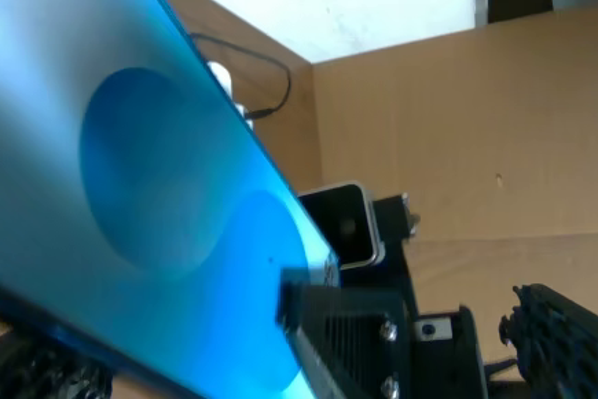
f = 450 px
Question: Is the phone @ (80, 190) to your left, gripper-wise?
Answer: Yes

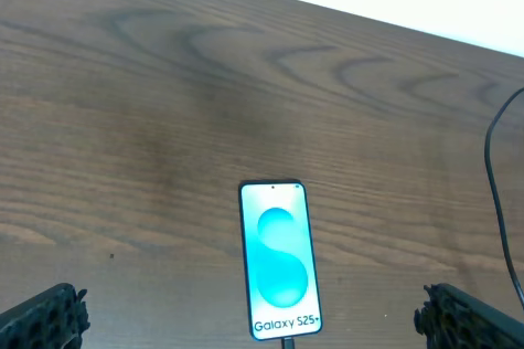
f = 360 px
Question: Is the phone to your left, gripper-wise?
Answer: No

